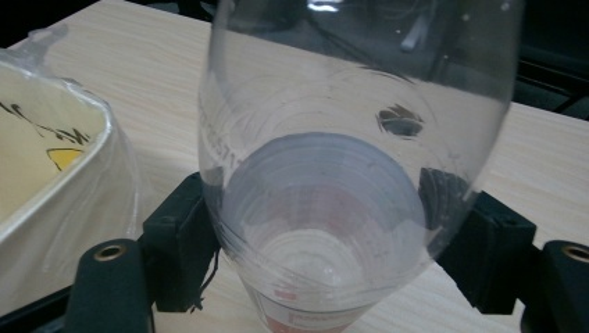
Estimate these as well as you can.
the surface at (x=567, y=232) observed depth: 25.5cm
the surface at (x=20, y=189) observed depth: 23.9cm
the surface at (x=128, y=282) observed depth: 5.3cm
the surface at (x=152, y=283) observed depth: 6.7cm
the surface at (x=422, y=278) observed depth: 23.3cm
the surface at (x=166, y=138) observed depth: 32.5cm
